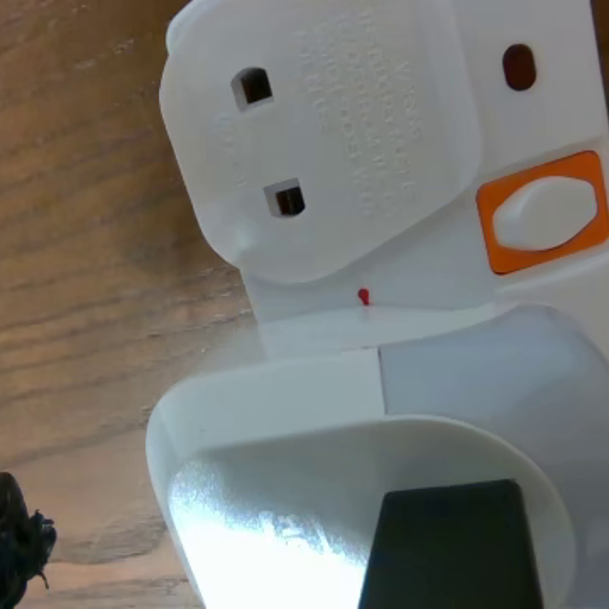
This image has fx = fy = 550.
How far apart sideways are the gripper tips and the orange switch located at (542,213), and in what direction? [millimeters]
42 to the right

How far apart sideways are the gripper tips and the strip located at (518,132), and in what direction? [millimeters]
37 to the right

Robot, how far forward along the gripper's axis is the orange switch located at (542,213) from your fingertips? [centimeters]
1.4

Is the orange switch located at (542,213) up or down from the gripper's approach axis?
up

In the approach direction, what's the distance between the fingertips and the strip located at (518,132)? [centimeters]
1.6

